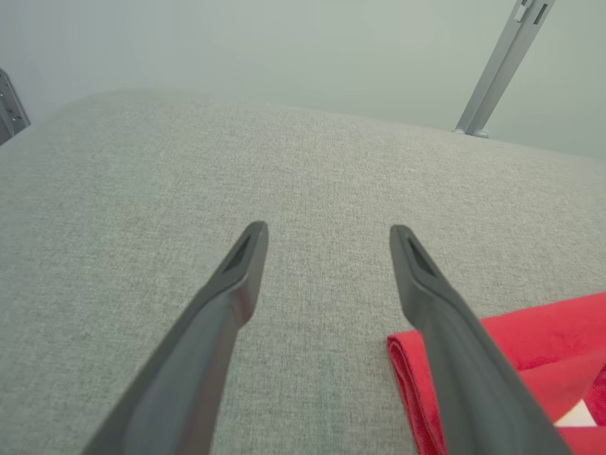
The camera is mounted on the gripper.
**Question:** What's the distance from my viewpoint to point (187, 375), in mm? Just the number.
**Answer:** 63

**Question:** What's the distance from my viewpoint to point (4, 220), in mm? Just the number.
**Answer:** 197

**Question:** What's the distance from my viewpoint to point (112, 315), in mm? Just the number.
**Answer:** 161

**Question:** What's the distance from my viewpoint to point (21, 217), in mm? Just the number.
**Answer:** 200

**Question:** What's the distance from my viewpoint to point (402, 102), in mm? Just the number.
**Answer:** 602

